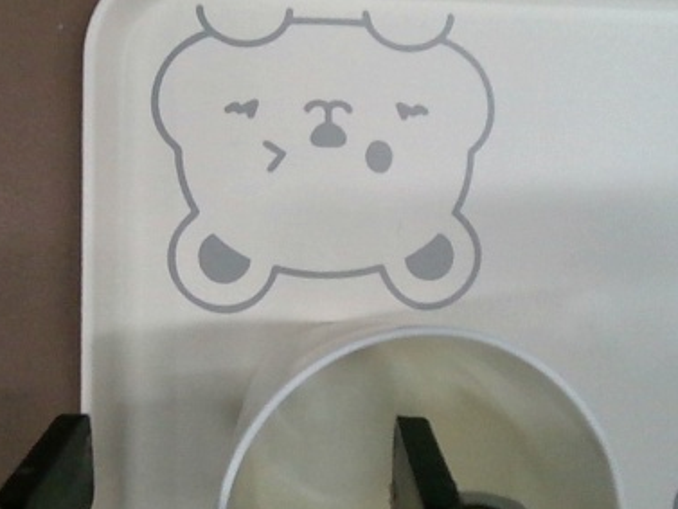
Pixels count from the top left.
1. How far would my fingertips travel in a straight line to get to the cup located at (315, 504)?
Approx. 0.046 m
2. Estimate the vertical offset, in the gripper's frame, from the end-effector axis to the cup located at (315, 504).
Down by 0.026 m
